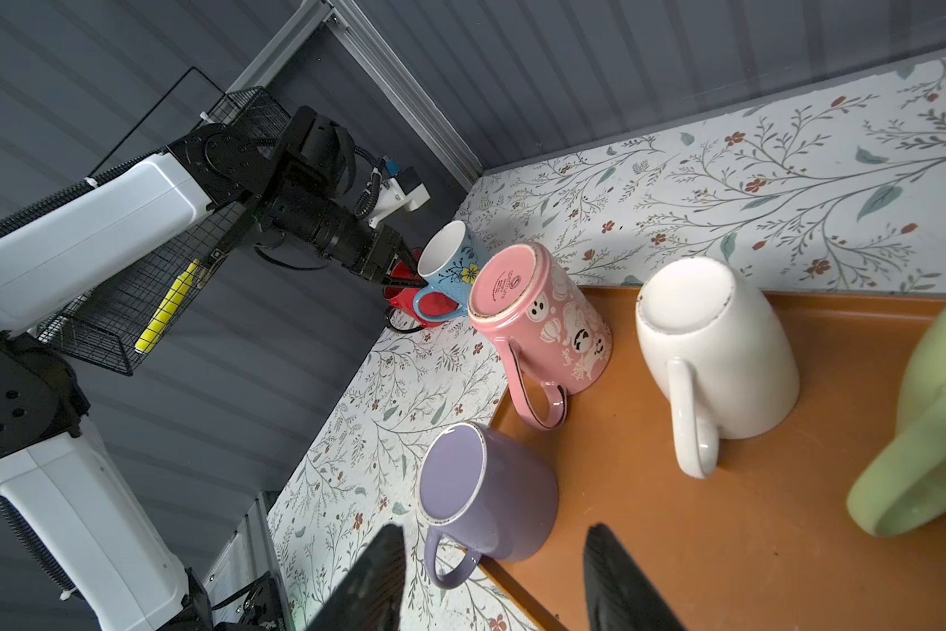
(1) In 3D, how far are the fingertips from the purple mug at (x=486, y=487)? Tell me briefly.
Solution: About 17.4 centimeters from the purple mug at (x=486, y=487).
(2) Report the distance the orange tray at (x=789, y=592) lies ahead of the fingertips along the gripper's heading. Answer in a sentence.
Solution: It's 5.9 centimeters.
(3) Does the white mug at (x=710, y=330) lie on the left-hand or right-hand side of the gripper? Answer in a sentence.
Solution: The answer is right.
(4) What's the vertical misalignment between the gripper heading and the orange tray, seen in the wrist cam? Tell me briefly.
Solution: 11.7 centimeters down in the wrist view.
